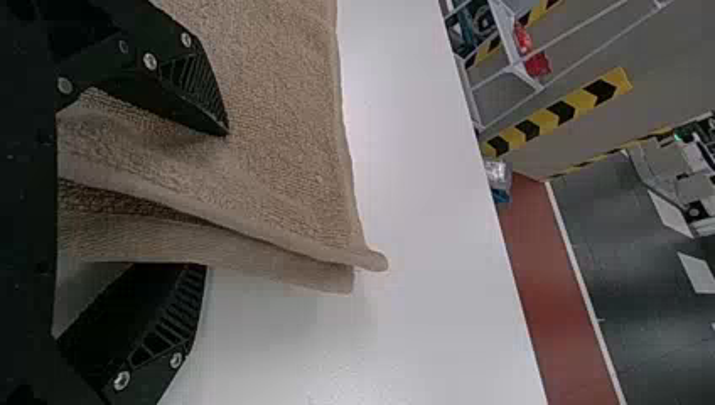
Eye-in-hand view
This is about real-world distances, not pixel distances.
Please compute the straight-line distance between point x=584, y=191 and point x=294, y=323. A rough figure will do.
3.8 m

Tell me how far into the scene point x=661, y=267 sits, measured from the camera. A rough figure will do.
4.1 m

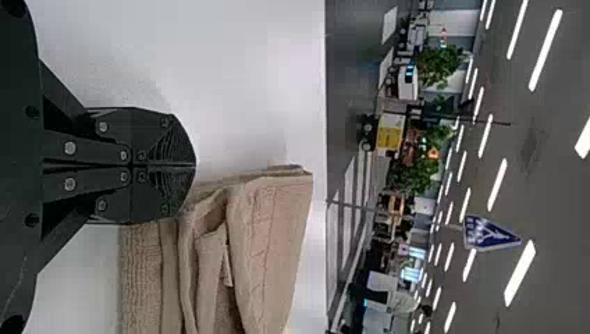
Please compute the straight-line distance between point x=411, y=41 and point x=359, y=114. A rough figure will do.
4.8 m

Tell me how far into the scene point x=333, y=109 sits, measured from the camera. A rough figure will do.
3.6 m

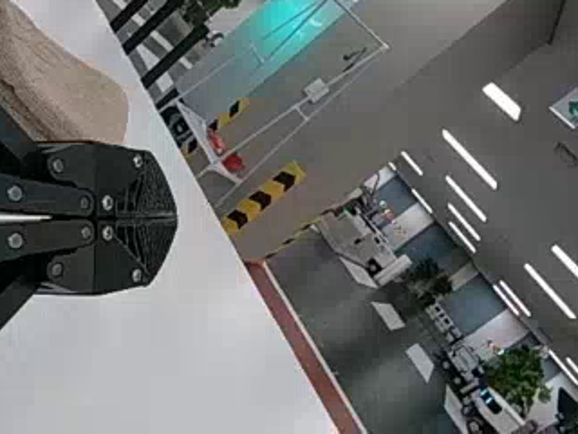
Please compute the straight-line distance between point x=300, y=311 and point x=165, y=286. A rough figure will do.
3.1 m

Tell me how far into the scene point x=300, y=311 sits, measured from the camera. A rough figure will do.
3.4 m

